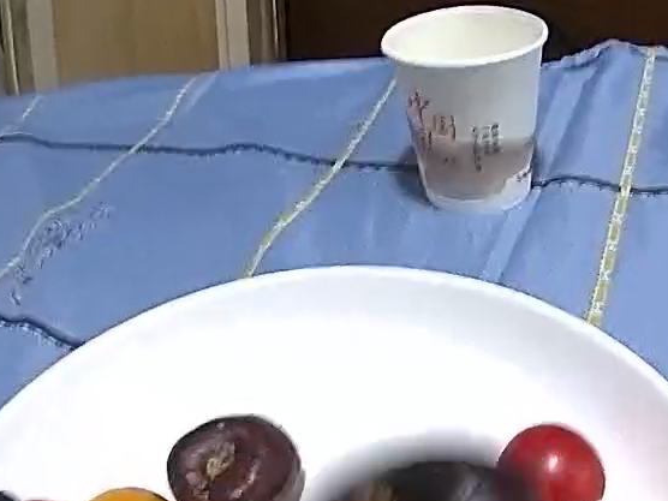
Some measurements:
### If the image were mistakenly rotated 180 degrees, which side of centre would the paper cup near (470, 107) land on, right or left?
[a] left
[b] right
a

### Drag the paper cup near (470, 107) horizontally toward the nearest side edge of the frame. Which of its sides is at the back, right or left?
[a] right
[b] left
b

